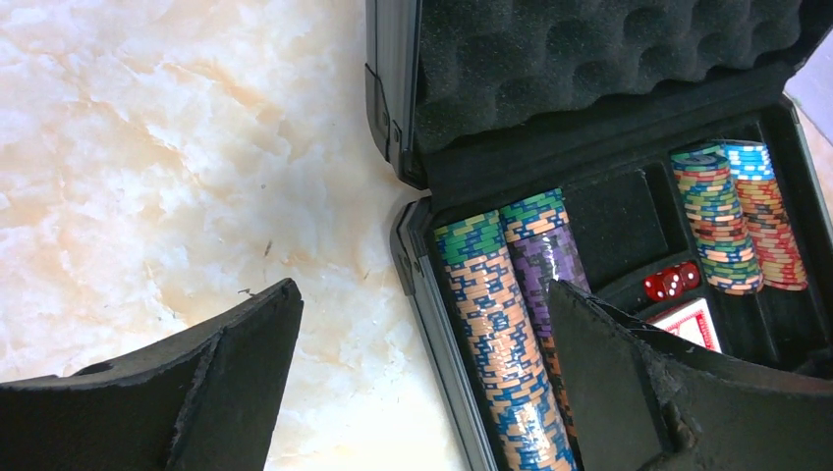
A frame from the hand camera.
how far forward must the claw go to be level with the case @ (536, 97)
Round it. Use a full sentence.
For the fingertips to be even with the case @ (536, 97), the arm must advance 11 cm.

